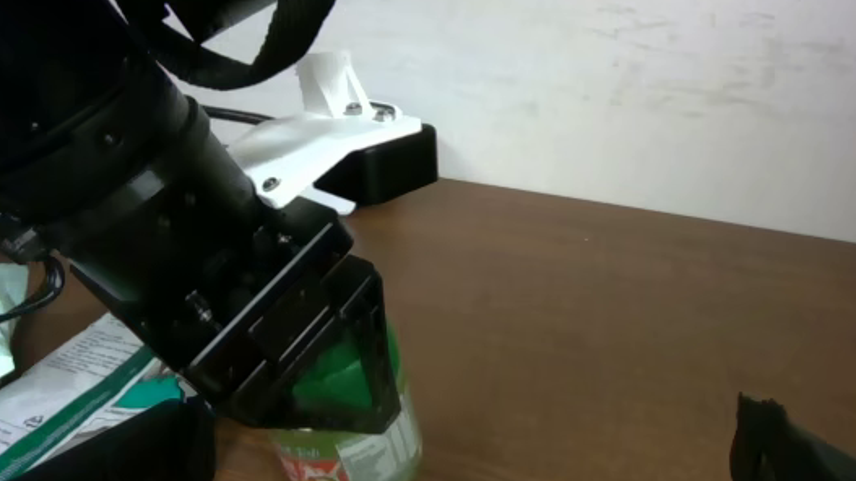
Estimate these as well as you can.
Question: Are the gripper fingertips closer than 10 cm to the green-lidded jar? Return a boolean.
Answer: false

